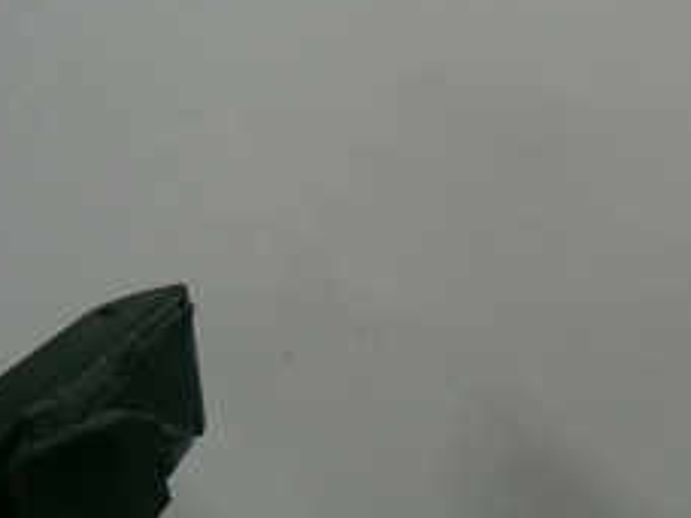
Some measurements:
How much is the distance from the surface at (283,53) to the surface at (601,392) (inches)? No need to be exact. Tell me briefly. Best guess: 6 inches.
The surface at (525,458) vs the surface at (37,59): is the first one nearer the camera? yep
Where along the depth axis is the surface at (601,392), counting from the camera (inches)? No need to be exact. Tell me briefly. Estimated at 6 inches.
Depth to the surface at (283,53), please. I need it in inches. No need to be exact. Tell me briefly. 9 inches from the camera.
